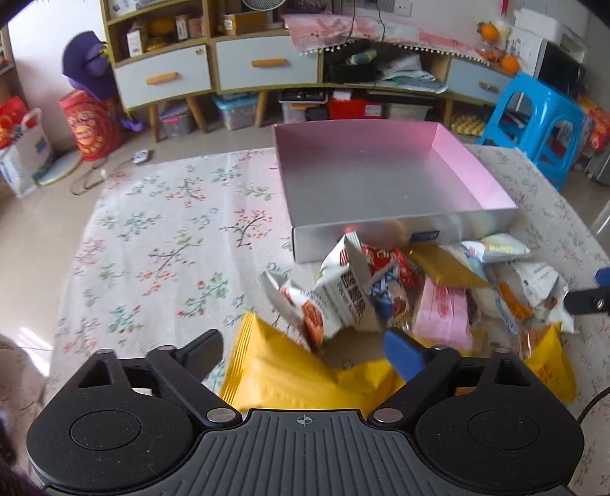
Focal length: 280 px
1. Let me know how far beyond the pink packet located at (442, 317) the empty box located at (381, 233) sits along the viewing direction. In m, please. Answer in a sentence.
The front-to-back separation from the pink packet located at (442, 317) back to the empty box located at (381, 233) is 0.080m.
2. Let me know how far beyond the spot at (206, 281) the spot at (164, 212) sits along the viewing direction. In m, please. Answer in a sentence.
The front-to-back separation from the spot at (206, 281) back to the spot at (164, 212) is 0.055m.
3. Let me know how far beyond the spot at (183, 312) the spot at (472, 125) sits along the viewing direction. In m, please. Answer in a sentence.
The front-to-back separation from the spot at (183, 312) back to the spot at (472, 125) is 0.910m.
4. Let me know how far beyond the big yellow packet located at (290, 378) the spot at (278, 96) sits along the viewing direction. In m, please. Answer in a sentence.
The front-to-back separation from the big yellow packet located at (290, 378) back to the spot at (278, 96) is 0.813m.
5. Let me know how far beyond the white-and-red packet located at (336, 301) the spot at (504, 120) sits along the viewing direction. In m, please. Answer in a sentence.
The front-to-back separation from the white-and-red packet located at (336, 301) back to the spot at (504, 120) is 0.877m.
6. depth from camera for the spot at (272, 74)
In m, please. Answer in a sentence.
Along the camera's viewing axis, the spot at (272, 74) is 0.859m out.
